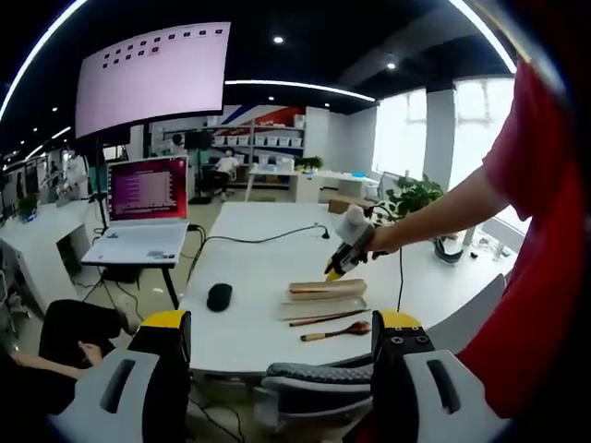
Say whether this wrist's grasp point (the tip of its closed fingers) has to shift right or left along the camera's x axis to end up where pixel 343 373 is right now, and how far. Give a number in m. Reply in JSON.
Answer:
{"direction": "right", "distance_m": 0.038}

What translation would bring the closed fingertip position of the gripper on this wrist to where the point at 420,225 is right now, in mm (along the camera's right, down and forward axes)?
(253, -48, 192)

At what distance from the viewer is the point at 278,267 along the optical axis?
2.136ft

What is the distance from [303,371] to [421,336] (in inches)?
3.15

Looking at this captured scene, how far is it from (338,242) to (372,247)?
0.463m

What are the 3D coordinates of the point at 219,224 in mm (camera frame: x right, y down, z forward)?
(-365, 2, 955)

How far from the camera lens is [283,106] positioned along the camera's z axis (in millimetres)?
5073

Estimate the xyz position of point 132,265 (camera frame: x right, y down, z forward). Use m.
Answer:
(-0.419, 0.109, 0.384)

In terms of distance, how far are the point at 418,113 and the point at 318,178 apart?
237.9 cm

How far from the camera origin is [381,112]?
12.313ft

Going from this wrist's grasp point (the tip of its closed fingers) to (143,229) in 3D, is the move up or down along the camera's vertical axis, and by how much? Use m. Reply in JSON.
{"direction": "up", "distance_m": 0.033}

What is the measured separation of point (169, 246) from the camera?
1.591 feet

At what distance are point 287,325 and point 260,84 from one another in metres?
5.240

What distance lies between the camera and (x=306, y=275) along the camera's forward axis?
0.615 metres

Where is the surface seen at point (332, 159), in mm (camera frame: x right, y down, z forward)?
(1291, -1989, 5653)

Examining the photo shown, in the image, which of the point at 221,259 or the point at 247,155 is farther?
the point at 247,155

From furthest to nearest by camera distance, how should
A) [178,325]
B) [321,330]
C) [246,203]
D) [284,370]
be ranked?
[246,203] > [321,330] > [284,370] > [178,325]

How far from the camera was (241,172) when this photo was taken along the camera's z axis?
4938mm

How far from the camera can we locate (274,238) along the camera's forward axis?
0.854 m

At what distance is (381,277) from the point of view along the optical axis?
61.5 centimetres

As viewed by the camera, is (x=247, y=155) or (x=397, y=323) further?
(x=247, y=155)

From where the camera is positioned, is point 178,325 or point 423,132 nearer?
point 178,325

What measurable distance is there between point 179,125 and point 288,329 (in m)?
6.056

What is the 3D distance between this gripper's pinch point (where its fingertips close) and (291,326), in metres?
0.348

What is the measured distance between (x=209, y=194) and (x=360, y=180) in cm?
321.6

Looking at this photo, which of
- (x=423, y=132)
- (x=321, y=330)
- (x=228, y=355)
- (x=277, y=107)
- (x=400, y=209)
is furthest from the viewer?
(x=277, y=107)

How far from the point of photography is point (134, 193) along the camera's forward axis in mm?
546
